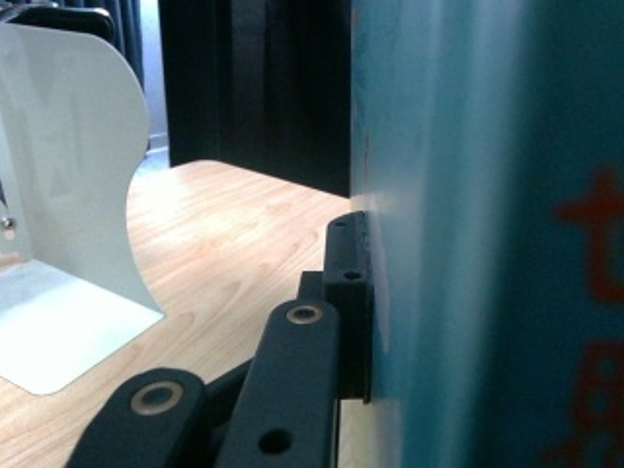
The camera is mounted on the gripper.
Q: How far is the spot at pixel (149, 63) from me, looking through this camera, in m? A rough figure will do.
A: Around 2.30 m.
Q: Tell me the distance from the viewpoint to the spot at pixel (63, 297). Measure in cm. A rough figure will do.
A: It's roughly 31 cm from the lens.
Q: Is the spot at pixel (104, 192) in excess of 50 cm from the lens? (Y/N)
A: N
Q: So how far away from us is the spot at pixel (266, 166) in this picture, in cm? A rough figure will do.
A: About 158 cm from the camera.
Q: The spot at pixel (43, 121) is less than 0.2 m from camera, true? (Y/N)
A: N
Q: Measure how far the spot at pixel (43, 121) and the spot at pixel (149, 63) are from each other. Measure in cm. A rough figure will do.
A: I get 228 cm.
